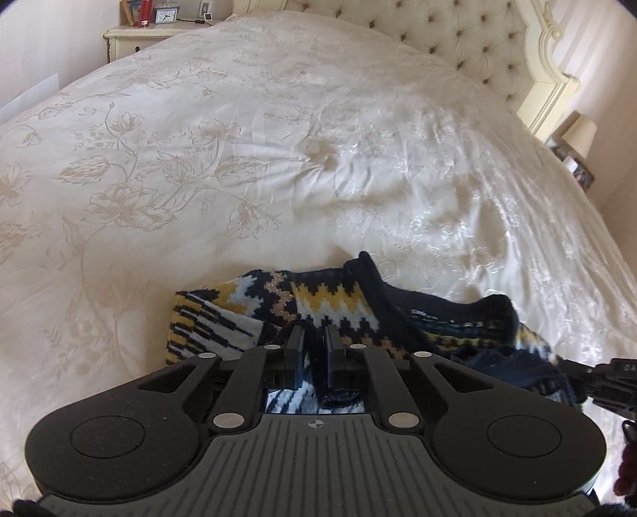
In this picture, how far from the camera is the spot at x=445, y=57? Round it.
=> Looks like 1.05 meters.
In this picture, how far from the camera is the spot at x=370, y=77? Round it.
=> Looks like 0.71 meters.
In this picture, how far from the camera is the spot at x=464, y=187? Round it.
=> Looks like 0.48 meters.
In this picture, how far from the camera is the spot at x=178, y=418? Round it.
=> Looks like 0.06 meters.
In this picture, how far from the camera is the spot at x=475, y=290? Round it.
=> Looks like 0.32 meters.
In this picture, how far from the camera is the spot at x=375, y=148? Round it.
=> Looks like 0.44 meters.
